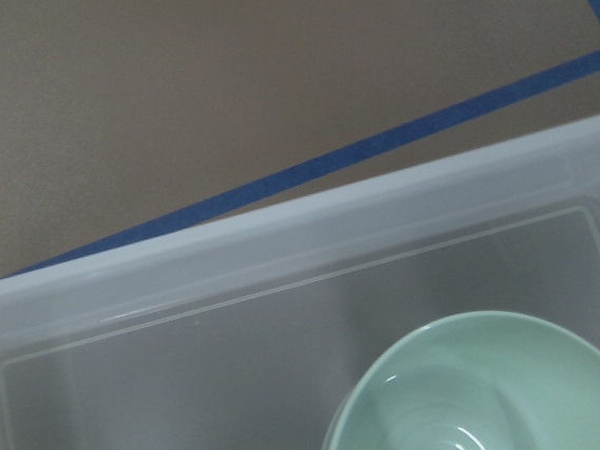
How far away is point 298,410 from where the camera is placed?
22.0 centimetres

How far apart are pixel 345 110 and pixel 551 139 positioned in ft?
0.399

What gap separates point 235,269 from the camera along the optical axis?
0.227 m

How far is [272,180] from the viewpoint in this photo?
24.1 cm

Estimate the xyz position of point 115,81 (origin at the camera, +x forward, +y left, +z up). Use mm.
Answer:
(254, 95, 74)

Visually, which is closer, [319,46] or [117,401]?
[117,401]

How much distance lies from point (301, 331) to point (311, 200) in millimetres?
106

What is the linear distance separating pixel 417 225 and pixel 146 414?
5.96 inches

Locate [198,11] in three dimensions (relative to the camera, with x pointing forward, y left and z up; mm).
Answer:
(259, 53, 112)

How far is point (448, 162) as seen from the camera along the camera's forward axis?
0.137 meters

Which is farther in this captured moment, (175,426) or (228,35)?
(228,35)

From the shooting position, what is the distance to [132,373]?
226mm

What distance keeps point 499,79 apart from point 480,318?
0.125 meters

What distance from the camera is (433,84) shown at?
0.246 meters

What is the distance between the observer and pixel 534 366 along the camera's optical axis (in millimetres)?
197

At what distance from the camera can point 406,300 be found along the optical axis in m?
0.227

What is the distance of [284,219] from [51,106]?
0.180 m

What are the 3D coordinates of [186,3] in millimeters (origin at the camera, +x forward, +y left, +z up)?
(260, 60, 116)

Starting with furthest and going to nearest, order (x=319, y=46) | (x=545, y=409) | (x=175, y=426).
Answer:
(x=319, y=46) → (x=175, y=426) → (x=545, y=409)

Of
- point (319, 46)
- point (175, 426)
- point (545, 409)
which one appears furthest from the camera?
point (319, 46)

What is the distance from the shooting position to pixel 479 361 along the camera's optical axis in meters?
0.205

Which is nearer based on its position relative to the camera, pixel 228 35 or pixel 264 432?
pixel 264 432

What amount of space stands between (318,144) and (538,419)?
0.154m
